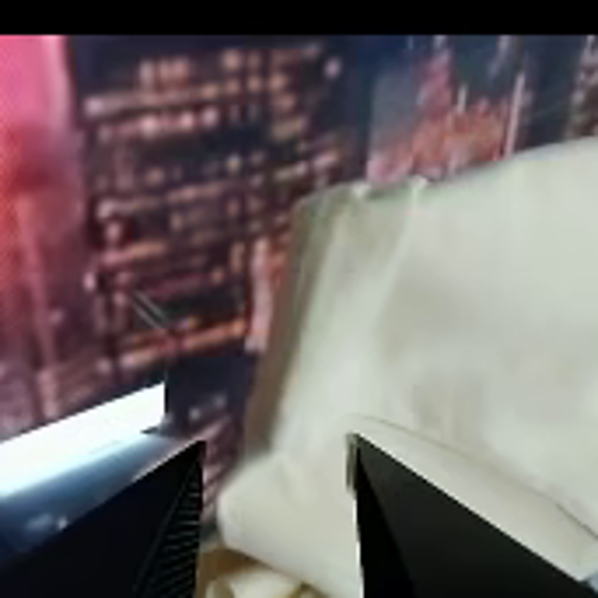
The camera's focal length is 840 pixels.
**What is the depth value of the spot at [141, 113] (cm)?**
Estimated at 15.7 cm.

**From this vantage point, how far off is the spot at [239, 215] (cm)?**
Estimated at 18.3 cm.

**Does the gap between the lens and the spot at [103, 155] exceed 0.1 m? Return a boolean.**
true

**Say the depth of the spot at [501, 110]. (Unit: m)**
Maybe 0.218 m.

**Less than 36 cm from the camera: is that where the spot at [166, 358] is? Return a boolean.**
true

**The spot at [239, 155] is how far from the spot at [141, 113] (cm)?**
Straight line: 2.5 cm.

